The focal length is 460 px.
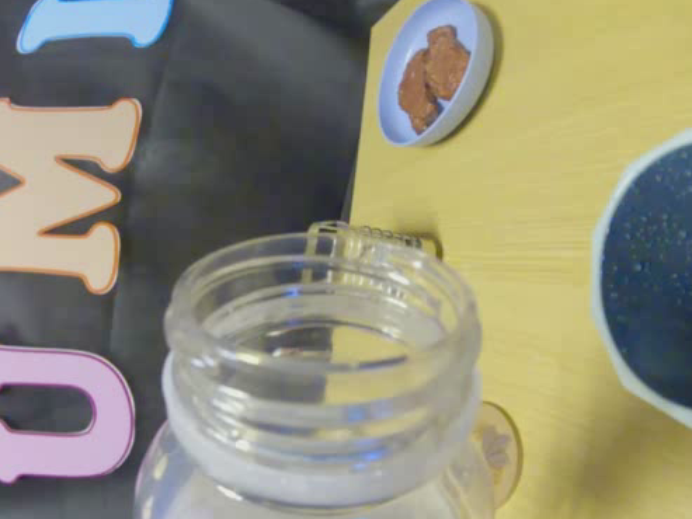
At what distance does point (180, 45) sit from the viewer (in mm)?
653

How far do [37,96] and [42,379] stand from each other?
0.533 meters

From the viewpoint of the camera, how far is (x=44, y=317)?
23.08 inches

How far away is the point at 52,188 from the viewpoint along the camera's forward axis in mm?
594

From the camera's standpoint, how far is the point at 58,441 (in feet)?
1.902

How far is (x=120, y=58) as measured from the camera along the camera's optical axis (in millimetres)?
626

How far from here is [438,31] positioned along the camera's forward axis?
0.401 m

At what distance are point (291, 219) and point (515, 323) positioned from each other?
47.1 centimetres

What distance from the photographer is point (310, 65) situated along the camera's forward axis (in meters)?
0.701

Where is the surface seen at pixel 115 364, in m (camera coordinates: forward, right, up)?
(0.622, -0.351, -0.169)

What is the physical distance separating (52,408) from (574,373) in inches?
28.14

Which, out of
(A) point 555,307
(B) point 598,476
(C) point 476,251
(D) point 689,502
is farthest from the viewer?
(C) point 476,251

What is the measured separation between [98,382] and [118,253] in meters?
0.230

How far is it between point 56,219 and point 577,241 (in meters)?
0.664

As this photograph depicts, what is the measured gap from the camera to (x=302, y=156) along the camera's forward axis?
704mm

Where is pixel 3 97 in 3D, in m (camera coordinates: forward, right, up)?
(0.565, -0.544, 0.357)

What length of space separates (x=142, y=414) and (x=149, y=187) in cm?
40.4

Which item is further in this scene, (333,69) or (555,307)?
(333,69)

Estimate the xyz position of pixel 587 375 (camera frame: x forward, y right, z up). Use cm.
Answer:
(21.5, 13.0, -6.3)

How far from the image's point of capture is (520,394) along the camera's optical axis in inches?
10.24

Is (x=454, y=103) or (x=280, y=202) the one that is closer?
(x=454, y=103)

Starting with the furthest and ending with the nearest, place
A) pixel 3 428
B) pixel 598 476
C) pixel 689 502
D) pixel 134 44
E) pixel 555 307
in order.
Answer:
1. pixel 134 44
2. pixel 3 428
3. pixel 555 307
4. pixel 598 476
5. pixel 689 502

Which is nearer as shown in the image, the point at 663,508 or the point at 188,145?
the point at 663,508
